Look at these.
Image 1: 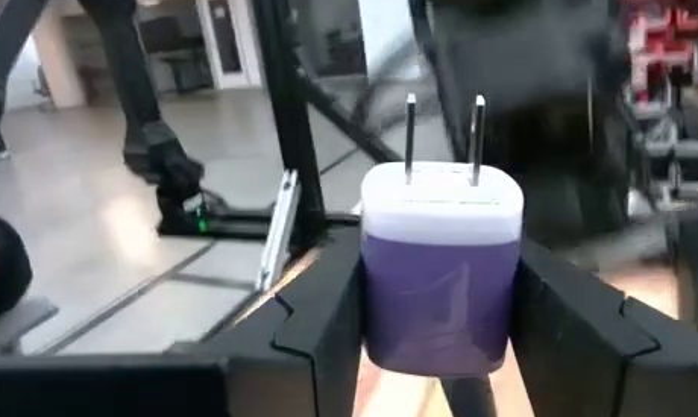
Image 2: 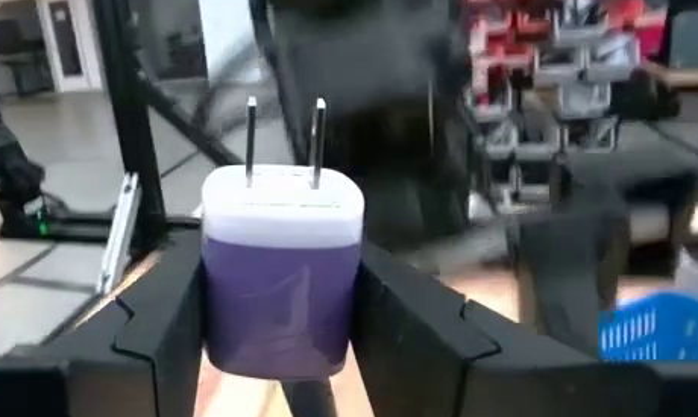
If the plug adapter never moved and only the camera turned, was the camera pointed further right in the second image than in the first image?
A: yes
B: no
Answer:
A
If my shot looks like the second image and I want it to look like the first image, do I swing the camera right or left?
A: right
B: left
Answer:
B
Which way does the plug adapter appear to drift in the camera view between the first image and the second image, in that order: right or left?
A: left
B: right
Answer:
A
